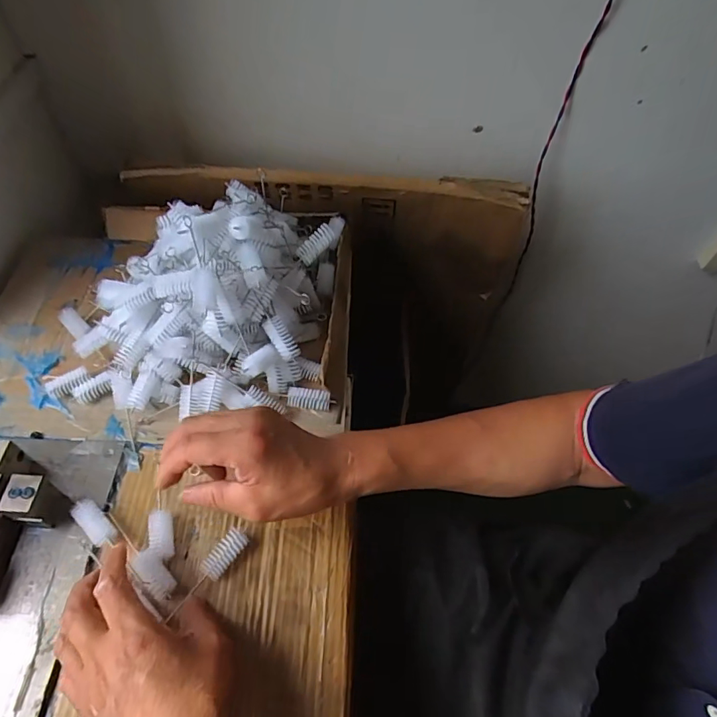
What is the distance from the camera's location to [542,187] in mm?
830

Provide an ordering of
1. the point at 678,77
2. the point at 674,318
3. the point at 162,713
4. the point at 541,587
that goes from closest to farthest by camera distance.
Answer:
the point at 162,713, the point at 541,587, the point at 678,77, the point at 674,318

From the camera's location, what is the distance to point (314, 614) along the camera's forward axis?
0.376 metres

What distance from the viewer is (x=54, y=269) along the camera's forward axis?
62.0 centimetres

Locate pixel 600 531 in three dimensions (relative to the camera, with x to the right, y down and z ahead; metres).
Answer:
(0.239, 0.173, 0.484)

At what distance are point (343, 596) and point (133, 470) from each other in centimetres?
22.1

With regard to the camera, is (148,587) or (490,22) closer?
(148,587)

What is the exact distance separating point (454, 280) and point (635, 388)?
435 millimetres

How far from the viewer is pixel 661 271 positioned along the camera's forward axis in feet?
3.321

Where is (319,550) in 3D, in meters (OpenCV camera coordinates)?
(-0.033, 0.163, 0.408)

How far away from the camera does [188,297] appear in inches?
17.56

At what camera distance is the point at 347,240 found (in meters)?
0.616

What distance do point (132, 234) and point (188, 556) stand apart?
1.424ft

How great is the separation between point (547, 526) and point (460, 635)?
0.530 ft

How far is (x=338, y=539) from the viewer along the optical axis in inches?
16.32

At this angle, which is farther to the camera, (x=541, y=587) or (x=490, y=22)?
(x=490, y=22)

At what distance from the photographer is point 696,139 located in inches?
32.24

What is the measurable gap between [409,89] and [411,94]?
0.039ft

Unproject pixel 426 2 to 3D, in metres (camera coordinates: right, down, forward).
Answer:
(0.062, -0.324, 0.487)

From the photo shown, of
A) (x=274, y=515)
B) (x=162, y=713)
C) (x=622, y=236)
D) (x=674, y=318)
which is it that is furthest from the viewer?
(x=674, y=318)

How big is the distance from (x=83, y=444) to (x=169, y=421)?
7.9 centimetres

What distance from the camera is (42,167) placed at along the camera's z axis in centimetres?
79.3
